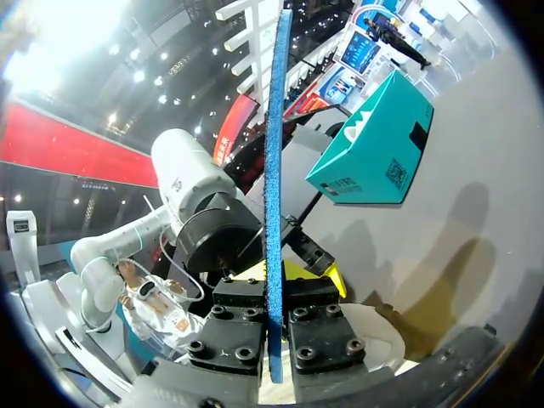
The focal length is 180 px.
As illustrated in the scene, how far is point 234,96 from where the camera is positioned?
607.6cm

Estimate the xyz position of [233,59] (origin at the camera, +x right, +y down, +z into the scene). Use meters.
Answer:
(-1.478, -4.727, 4.857)

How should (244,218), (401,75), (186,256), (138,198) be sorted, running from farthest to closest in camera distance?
1. (138,198)
2. (401,75)
3. (244,218)
4. (186,256)

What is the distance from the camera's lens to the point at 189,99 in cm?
482.8

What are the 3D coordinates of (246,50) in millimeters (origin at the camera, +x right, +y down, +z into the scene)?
(-1052, -5287, 4948)

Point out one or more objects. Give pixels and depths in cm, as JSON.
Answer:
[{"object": "insole", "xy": [274, 169], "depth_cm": 7.8}]

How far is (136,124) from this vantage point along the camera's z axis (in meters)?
3.835

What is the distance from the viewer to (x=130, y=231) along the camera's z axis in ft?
1.441

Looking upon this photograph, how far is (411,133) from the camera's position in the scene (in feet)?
0.891

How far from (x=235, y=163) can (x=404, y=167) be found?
2.591m

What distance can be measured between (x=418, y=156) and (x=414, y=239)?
7.25 inches

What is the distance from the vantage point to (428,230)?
6.77 inches

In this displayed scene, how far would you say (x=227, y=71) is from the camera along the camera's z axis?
5.071 meters

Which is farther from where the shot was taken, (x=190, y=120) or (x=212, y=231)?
(x=190, y=120)

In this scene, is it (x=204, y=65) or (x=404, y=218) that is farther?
(x=204, y=65)

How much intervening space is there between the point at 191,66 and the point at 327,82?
5.161m

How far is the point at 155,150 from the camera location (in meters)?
0.273

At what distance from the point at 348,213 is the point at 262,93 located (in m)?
7.198
